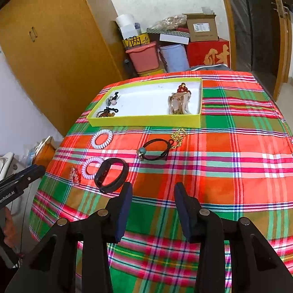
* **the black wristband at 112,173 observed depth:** 24.2 cm.
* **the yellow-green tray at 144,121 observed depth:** 27.7 cm.
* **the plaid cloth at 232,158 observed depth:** 18.8 cm.
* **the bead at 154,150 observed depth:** 24.5 cm.
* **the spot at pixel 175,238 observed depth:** 14.6 cm.
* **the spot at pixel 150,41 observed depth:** 82.3 cm.
